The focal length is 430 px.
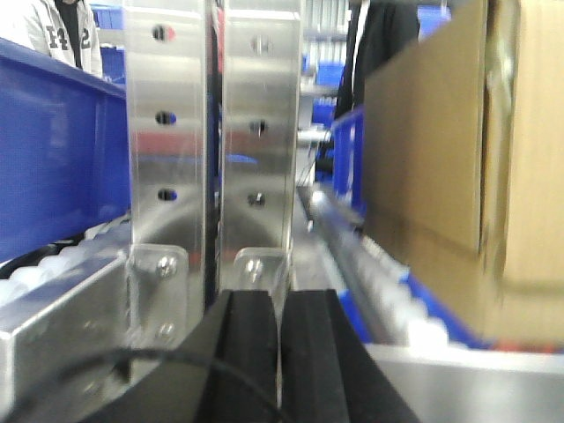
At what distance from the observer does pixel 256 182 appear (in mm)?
284

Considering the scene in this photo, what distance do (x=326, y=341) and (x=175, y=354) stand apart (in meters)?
0.03

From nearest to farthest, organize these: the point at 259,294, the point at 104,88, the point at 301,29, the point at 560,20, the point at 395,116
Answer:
the point at 259,294 < the point at 560,20 < the point at 301,29 < the point at 395,116 < the point at 104,88

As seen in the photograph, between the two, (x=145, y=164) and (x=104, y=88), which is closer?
(x=145, y=164)

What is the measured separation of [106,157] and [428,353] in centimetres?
41.8

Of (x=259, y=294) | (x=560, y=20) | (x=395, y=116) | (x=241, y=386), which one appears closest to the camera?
(x=241, y=386)

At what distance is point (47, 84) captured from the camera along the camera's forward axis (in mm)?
332

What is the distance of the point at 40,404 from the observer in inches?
9.09

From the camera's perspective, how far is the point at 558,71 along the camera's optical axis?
0.655ft

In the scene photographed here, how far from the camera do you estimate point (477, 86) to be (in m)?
0.23

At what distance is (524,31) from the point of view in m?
0.20

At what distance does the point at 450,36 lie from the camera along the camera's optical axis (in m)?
0.26

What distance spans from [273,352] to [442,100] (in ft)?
0.77

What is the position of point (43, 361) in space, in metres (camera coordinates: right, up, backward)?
(-0.114, -0.085, -0.219)

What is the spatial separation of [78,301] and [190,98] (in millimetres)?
134

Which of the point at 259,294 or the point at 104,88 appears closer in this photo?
the point at 259,294

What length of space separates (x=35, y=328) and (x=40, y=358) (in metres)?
0.02

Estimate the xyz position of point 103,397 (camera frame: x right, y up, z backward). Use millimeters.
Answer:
(-105, -129, -276)

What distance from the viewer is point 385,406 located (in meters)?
0.07

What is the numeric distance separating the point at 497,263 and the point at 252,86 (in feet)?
0.56

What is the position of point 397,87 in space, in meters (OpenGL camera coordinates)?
(0.097, 0.081, -0.338)

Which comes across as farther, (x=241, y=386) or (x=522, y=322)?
(x=522, y=322)

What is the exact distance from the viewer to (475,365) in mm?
216
